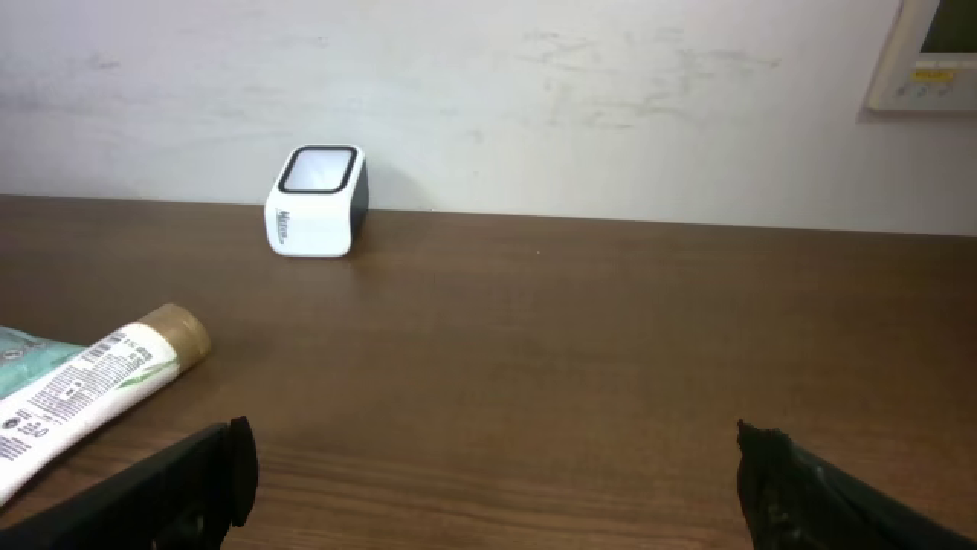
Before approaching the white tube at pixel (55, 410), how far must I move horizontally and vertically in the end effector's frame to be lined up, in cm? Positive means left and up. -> (25.4, -12.3)
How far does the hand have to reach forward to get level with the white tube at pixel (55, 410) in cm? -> 15.6
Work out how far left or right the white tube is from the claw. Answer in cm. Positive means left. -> 25.4
